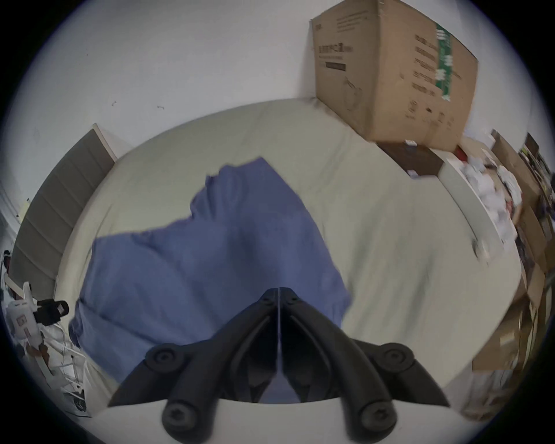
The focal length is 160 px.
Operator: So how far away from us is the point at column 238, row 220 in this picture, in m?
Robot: about 0.282 m
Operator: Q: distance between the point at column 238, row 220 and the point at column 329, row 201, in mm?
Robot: about 166 mm
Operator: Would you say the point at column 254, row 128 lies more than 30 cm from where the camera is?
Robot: yes
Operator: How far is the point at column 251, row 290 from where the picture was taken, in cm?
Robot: about 21.3 cm
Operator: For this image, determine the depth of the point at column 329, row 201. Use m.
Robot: about 0.288 m
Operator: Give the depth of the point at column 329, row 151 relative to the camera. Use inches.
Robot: about 15.0 in
